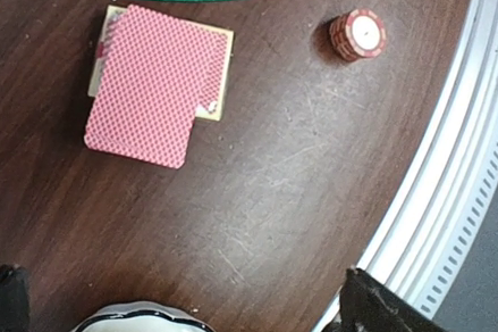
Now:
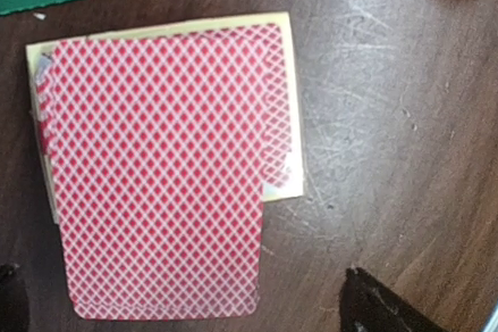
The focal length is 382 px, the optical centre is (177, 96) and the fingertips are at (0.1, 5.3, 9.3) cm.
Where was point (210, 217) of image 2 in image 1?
[170, 111]
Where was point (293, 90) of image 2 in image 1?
[225, 66]
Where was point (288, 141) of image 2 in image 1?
[217, 89]
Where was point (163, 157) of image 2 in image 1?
[158, 74]
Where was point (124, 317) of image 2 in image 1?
[109, 150]
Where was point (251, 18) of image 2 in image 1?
[216, 29]
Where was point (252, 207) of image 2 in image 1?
[190, 113]
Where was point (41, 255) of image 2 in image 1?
[60, 124]
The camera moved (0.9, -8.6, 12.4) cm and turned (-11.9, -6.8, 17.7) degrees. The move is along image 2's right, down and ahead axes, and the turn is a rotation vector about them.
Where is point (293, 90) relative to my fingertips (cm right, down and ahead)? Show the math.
Match in image 1: (225, 66)
Lens distortion: small
With the camera's turn undone = (225, 66) rotated by (11.9, 6.8, -17.7) degrees = (250, -38)
Parallax in y = -38 − 90 = -128 px
Pixels from centre = -38 − 96 = -134 px
Depth = (focal length × move down − pixels from centre × move ahead) ÷ parallax = (382 × (-8.6) − (-134) × 12.4) ÷ (-128) = (-3285.2 − (-1661.6)) ÷ (-128) = -1623.6 ÷ (-128) = 12.7 cm
Right of the camera = (x − centre x) × depth ÷ focal length = (293 − 177) × 12.7 ÷ 382 = 3.9 cm
Down from the camera = (y − centre y) × depth ÷ focal length = (90 − 96) × 12.7 ÷ 382 = -0.2 cm
From the fingertips = (right, down, depth) − fingertips = (3.9, -0.2, 12.7) − (0.1, 5.3, 9.3) = (3.8, -5.5, 3.4) cm
Between the fingers? no
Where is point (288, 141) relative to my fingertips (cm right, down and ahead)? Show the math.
Match in image 1: (217, 89)
Lens distortion: small
With the camera's turn undone = (217, 89) rotated by (11.9, 6.8, -17.7) degrees = (248, -11)
Parallax in y = -11 − 141 = -152 px
Pixels from centre = -11 − 96 = -107 px
Depth = (focal length × move down − pixels from centre × move ahead) ÷ parallax = (382 × (-8.6) − (-107) × 12.4) ÷ (-152) = (-3285.2 − (-1326.8)) ÷ (-152) = -1958.4 ÷ (-152) = 12.9 cm
Right of the camera ≈ 3.9 cm
Down from the camera ≈ 1.6 cm
From the fingertips = (right, down, depth) − fingertips = (3.9, 1.6, 12.9) − (0.1, 5.3, 9.3) = (3.8, -3.7, 3.6) cm
Between the fingers? no
